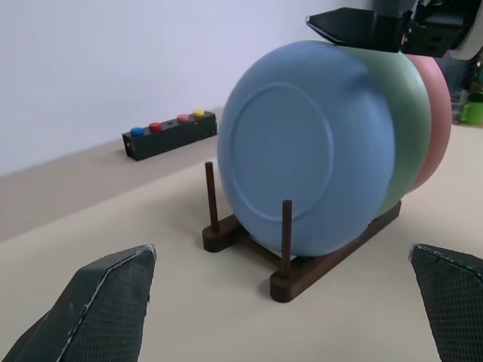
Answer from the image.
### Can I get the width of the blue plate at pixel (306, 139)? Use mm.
~146 mm

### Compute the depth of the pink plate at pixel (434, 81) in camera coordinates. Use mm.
~295 mm

